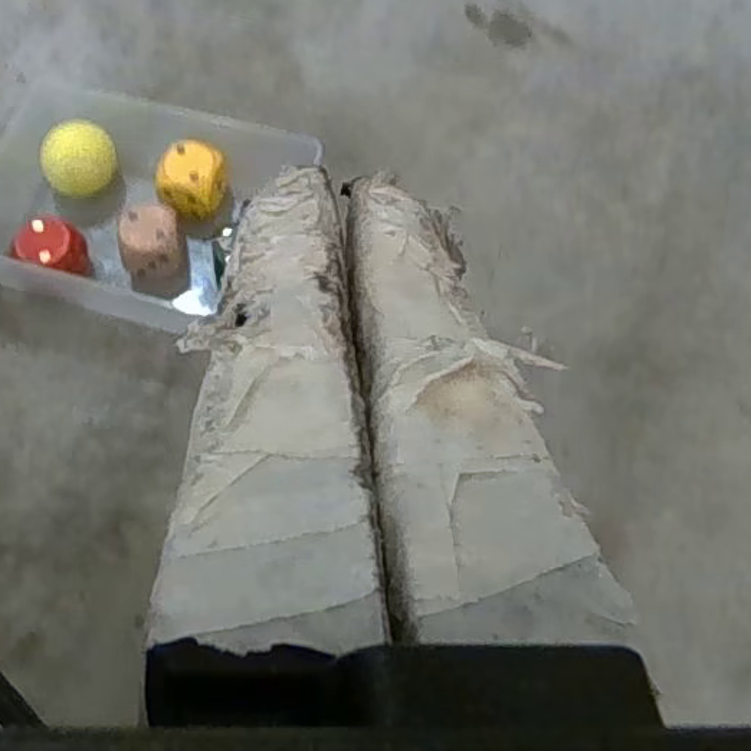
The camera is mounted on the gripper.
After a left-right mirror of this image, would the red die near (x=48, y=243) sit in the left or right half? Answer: Right
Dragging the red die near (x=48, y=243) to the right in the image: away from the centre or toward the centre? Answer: Toward the centre
